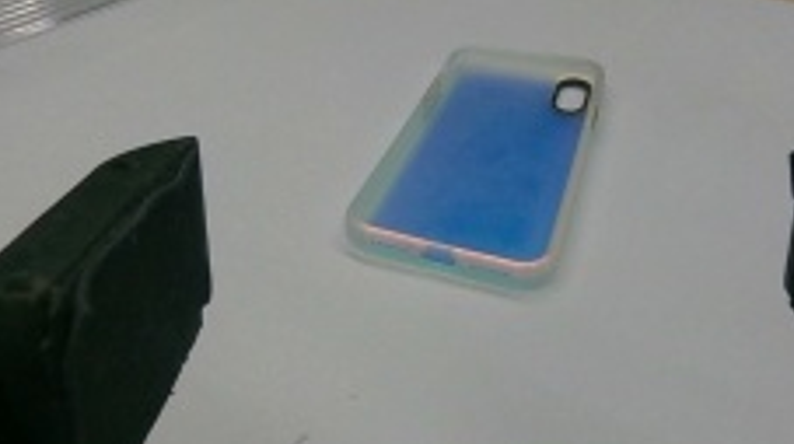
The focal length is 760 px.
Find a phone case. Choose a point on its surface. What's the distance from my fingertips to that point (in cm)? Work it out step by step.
Where the fingertips would meet: pixel (492, 175), depth ≈ 11.2 cm
Phone case: pixel (463, 208), depth ≈ 28.0 cm
Forward = object depth − fingertip depth = 28.0 − 11.2 = 16.8 cm
Right of the fingertips ≈ 0.3 cm
Down from the fingertips ≈ 2.2 cm
Distance = √(forward² + right² + down²) = √(16.8² + 0.3² + 2.2²) = 16.9 cm
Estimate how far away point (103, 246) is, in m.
0.068
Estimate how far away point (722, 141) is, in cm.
32.2
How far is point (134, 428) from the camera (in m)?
0.073
